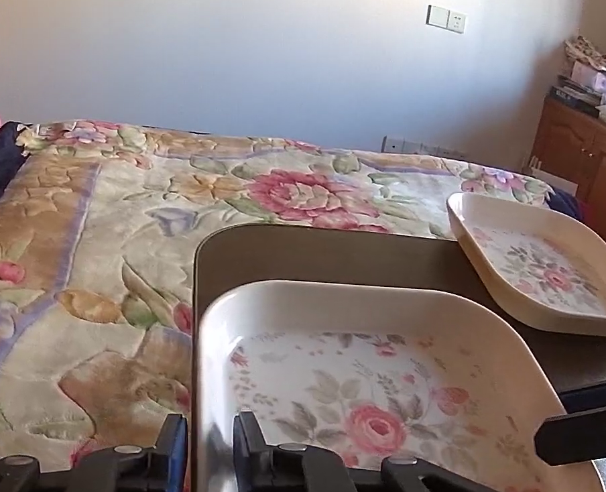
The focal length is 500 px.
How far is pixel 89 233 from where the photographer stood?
71.7 cm

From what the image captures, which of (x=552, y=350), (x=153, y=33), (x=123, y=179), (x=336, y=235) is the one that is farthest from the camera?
(x=153, y=33)

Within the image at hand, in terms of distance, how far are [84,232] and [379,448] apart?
66.3cm

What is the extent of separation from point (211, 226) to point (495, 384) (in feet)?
2.259

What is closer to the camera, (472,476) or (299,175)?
(472,476)

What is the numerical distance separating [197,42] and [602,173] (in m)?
1.678

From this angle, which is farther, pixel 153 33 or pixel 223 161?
pixel 153 33

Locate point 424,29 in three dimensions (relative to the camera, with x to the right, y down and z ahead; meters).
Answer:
(0.533, -0.904, 1.907)

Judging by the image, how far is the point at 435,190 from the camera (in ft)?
4.005

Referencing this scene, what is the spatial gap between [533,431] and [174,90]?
6.283 ft

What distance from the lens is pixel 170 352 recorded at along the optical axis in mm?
556

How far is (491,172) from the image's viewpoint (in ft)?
4.481

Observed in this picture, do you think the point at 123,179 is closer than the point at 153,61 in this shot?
Yes

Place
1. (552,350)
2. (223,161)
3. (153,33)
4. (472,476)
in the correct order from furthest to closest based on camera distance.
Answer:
1. (153,33)
2. (223,161)
3. (552,350)
4. (472,476)

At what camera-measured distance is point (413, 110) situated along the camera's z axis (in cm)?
207.5

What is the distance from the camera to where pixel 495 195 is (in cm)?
127.8

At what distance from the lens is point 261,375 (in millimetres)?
192

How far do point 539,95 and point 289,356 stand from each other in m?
2.353

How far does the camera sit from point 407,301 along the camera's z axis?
0.230 metres

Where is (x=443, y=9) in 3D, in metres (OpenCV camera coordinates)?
(0.619, -0.996, 1.871)

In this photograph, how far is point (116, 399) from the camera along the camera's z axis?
477mm

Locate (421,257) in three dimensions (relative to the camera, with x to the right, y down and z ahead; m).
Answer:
(0.075, 0.006, 0.309)

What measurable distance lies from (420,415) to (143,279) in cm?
55.3
